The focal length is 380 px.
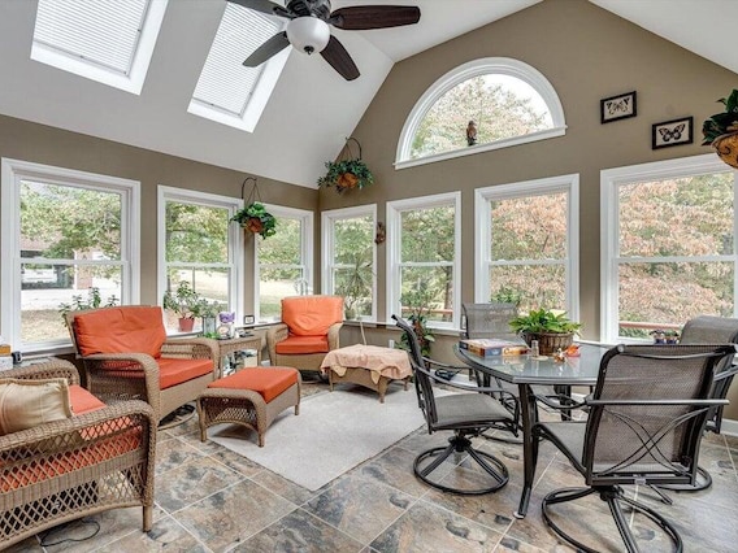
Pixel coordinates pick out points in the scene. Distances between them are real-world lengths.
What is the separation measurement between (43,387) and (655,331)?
166 inches

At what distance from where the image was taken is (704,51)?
307 cm

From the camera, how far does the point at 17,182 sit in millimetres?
3371

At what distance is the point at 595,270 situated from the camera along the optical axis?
371cm

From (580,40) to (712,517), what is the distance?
13.1 ft

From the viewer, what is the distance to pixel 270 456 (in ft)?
8.93

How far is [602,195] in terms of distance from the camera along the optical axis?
364 cm

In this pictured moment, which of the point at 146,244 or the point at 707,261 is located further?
the point at 146,244

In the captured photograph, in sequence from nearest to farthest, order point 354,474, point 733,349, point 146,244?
1. point 733,349
2. point 354,474
3. point 146,244

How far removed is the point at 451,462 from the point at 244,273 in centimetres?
354

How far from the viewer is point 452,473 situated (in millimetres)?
2485

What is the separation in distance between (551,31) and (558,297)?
8.93 ft

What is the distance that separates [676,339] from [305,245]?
452cm

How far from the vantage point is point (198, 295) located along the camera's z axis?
15.2ft

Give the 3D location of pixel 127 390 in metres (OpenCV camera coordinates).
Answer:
(-1.92, 0.90, 3.06)

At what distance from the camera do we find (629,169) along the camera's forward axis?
3506 mm

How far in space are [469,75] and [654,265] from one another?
289 centimetres

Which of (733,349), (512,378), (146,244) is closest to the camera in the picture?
(733,349)

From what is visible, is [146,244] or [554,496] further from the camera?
[146,244]

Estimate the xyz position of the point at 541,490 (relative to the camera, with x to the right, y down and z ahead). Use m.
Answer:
(1.03, 1.28, 2.29)

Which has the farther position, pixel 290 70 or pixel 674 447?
pixel 290 70

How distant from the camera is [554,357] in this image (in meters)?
2.34

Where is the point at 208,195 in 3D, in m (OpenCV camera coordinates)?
(-1.94, -0.98, 4.65)
